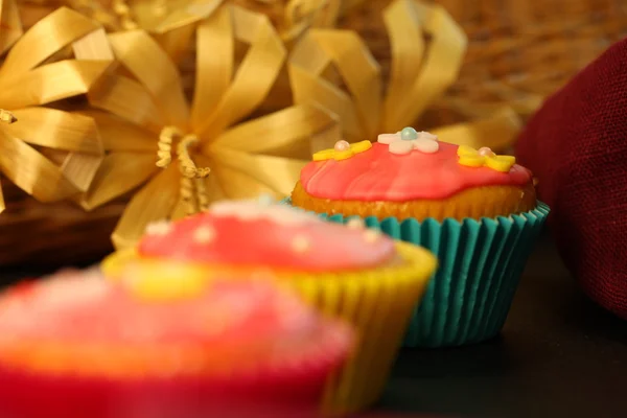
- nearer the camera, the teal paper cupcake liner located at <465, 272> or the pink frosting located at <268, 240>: The pink frosting.
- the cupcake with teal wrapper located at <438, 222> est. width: 6.1 cm.
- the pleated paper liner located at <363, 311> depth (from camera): 27.5 cm.
